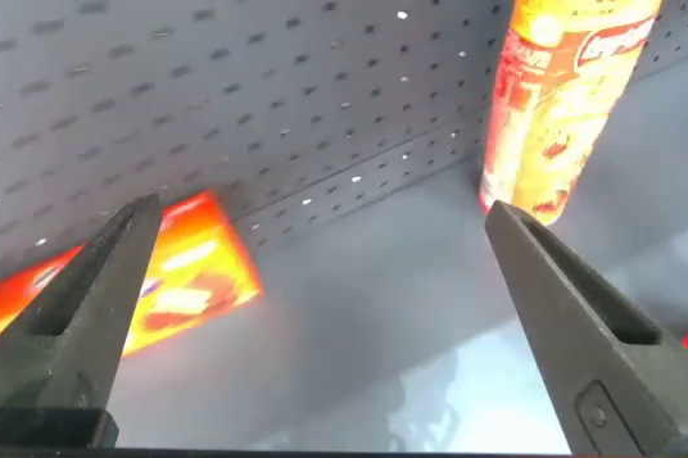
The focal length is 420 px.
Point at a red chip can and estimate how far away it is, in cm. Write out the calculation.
Pixel: (559, 104)
Edge pixels: (495, 85), (609, 115)
Size in pixels = sqrt((609 - 495)**2 + (115 - 85)**2) = 118 px
Actual size ~ 7.2 cm
Distance from the camera = focal length * actual size / size in pixels = 420 * 7.2 / 118 = 25.6 cm
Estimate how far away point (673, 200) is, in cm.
36.0
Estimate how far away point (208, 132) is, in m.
0.292
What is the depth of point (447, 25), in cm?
30.8
